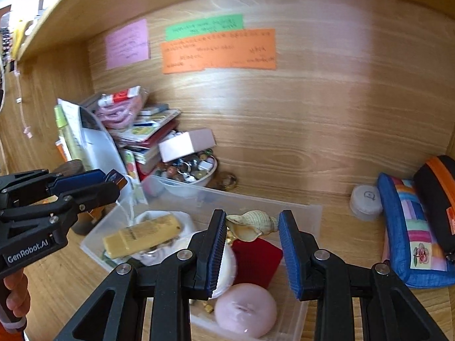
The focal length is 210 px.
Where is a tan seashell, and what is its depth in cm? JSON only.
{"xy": [254, 223], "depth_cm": 11.8}
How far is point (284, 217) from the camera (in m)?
0.107
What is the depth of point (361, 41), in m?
0.212
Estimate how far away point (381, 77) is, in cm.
22.9
